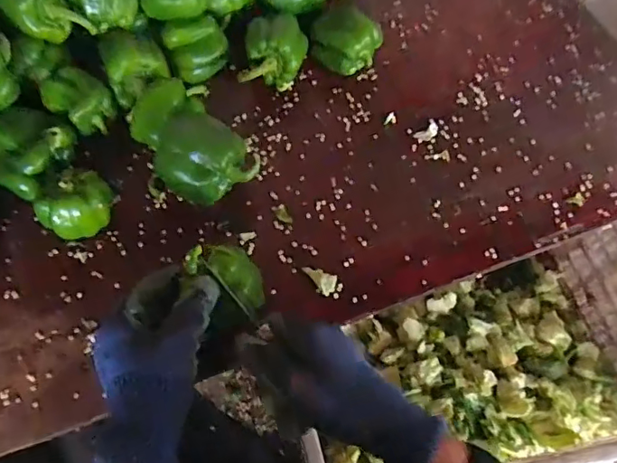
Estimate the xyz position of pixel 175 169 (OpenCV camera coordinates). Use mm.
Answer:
(-119, -54, 454)

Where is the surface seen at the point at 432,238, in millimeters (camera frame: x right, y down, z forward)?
(117, 8, 497)

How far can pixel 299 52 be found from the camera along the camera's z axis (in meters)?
0.569

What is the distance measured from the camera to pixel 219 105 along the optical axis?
0.568 meters

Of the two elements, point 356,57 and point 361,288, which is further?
point 356,57

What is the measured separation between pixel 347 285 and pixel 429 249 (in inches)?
3.44

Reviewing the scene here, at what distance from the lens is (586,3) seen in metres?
0.638

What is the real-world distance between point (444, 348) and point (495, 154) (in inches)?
12.32

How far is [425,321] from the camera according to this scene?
2.547 feet

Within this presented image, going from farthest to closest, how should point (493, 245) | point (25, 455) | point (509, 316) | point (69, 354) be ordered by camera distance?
point (509, 316) > point (493, 245) > point (69, 354) > point (25, 455)

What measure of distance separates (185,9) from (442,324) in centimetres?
54.8

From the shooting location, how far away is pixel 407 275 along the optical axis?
0.475 meters

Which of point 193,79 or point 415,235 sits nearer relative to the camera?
point 415,235

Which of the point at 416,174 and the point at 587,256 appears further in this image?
the point at 587,256

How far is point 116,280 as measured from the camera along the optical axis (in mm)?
461

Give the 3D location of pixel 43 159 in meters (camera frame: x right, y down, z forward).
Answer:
(-0.255, -0.068, 0.482)

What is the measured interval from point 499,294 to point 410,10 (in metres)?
0.440

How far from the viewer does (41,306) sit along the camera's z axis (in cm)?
45.1

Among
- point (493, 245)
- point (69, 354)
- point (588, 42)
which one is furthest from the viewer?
point (588, 42)

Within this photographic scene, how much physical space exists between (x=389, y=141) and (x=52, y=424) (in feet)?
1.382

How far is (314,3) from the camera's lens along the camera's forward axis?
57.9 cm

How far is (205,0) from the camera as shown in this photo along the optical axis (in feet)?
1.750

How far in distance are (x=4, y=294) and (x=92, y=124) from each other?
0.607 feet
